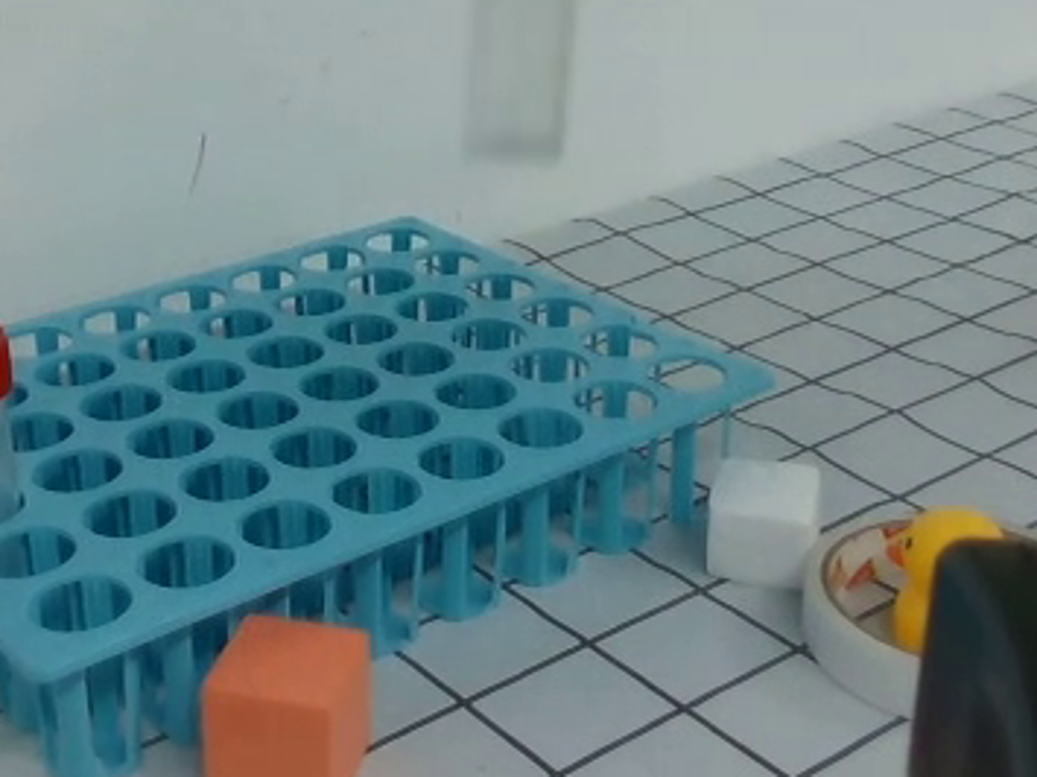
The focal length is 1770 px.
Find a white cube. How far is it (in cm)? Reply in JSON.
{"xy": [763, 503], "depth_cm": 58.9}
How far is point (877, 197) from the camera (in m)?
1.001
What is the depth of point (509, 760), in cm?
50.0
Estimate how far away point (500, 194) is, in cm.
89.1
